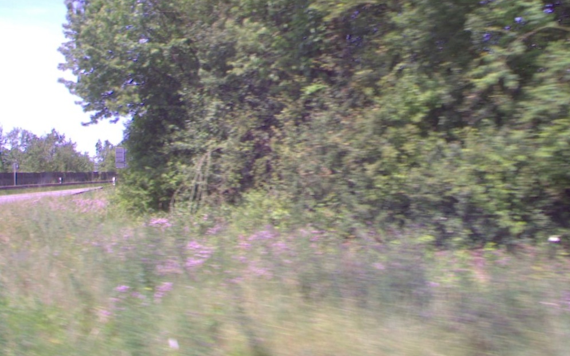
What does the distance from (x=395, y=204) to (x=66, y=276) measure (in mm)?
5768

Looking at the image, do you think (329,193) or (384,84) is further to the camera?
(329,193)

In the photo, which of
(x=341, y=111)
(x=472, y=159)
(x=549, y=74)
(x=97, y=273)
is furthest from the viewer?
(x=341, y=111)

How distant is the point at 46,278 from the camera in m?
6.78

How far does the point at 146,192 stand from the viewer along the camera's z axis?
57.9 ft

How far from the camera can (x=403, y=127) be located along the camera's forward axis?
10.6 m

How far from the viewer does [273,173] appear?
15310 millimetres

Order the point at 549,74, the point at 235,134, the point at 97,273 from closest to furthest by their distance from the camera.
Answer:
the point at 97,273, the point at 549,74, the point at 235,134

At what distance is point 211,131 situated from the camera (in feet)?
54.4

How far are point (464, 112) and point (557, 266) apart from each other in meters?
2.94

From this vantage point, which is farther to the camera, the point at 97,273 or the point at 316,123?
the point at 316,123

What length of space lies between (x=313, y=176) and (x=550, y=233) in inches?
199

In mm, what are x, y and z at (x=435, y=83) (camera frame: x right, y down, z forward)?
(2672, -1610, 9911)

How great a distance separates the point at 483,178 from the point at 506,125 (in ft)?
3.26

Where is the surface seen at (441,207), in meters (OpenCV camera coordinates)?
(2.66, 0.48, 9.44)

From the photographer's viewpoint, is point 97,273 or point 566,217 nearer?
point 97,273

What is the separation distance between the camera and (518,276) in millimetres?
6909

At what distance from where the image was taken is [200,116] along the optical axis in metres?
16.7

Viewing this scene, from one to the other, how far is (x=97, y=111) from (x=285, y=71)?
755 centimetres

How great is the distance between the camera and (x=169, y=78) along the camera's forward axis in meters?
19.8

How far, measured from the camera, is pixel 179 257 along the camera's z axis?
6954mm

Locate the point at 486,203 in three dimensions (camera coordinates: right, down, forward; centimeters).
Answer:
(309, 37, 854)

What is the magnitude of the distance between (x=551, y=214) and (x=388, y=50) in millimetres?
4128
